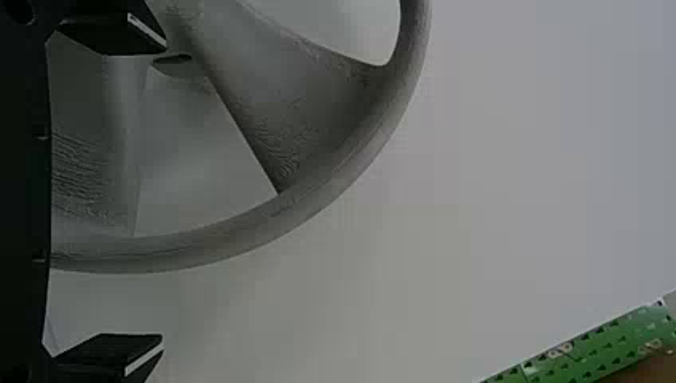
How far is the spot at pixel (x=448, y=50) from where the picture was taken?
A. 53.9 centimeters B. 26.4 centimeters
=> B
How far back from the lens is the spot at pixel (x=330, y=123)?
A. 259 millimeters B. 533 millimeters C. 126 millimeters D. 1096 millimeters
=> C
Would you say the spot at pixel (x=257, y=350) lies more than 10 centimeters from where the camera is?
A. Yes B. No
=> A
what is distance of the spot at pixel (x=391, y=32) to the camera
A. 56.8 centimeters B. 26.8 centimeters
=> B
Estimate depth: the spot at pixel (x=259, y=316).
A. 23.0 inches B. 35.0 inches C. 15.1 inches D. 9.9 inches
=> D
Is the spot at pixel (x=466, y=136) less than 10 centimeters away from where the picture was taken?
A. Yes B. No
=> B
